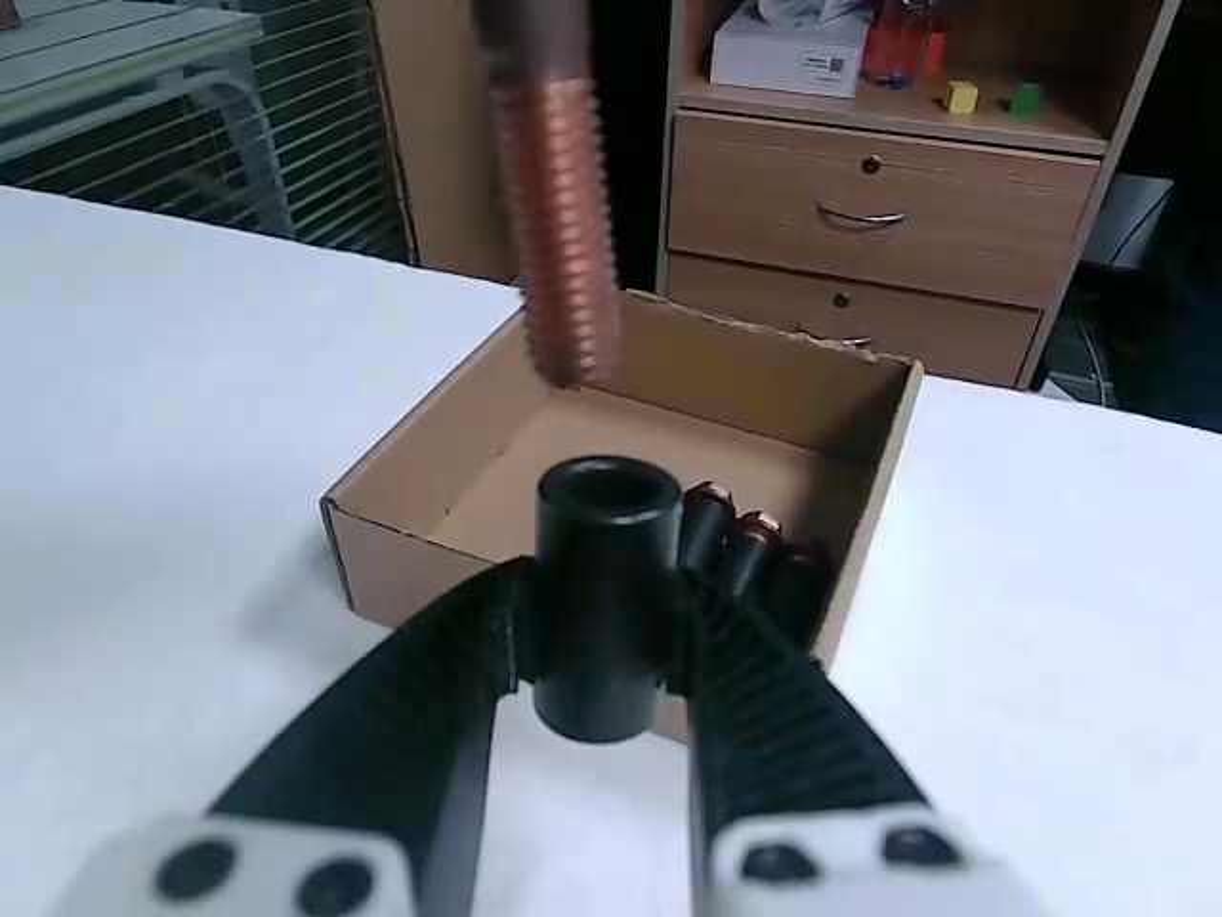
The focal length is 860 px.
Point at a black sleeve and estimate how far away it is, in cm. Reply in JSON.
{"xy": [608, 564], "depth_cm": 11.9}
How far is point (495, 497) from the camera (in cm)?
33.2
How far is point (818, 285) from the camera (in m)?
1.36
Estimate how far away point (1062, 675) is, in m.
0.27
